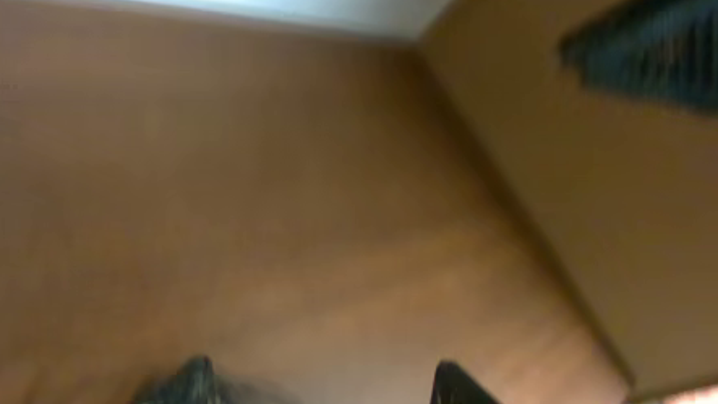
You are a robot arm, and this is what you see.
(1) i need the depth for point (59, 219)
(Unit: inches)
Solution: approx. 18.5 inches
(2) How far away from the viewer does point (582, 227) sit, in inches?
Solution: approx. 39.1 inches
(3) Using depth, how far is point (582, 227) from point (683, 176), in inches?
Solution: approx. 7.4 inches
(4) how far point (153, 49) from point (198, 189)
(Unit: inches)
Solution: approx. 8.3 inches
